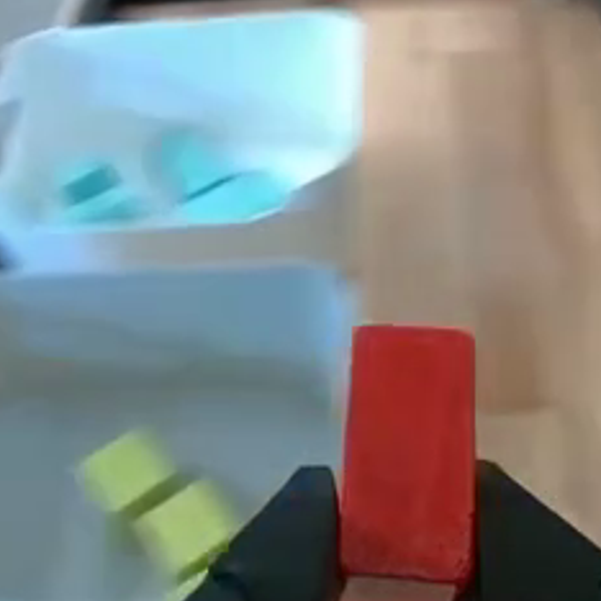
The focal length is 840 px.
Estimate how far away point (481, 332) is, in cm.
41.2
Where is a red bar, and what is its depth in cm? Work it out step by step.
Position in the image: (407, 453)
Opposite edges: (340, 487), (473, 490)
Size in pixels = sqrt((473 - 340)^2 + (490 - 487)^2) = 133 px
True size ≈ 1.4 cm
Depth = focal length * true size / size in pixels = 840 * 1.4 / 133 = 8.8 cm
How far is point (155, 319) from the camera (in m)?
0.370
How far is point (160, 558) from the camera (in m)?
0.354
